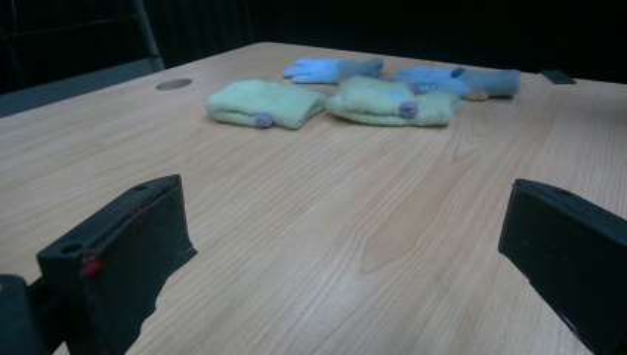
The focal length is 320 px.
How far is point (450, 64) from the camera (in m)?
0.447
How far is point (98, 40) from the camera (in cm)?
121.6
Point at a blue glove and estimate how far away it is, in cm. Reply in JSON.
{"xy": [475, 85], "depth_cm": 33.3}
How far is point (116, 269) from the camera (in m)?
0.065
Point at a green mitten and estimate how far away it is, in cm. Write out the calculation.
Location: (259, 104)
Opposite edges: (209, 96), (318, 112)
Span in the image = √((318 − 209)² + (112 − 96)²) = 110 px
Actual span ≈ 11.1 cm
Distance = focal length × actual span / span in the image = 320 × 11.1 / 110 = 32.3 cm
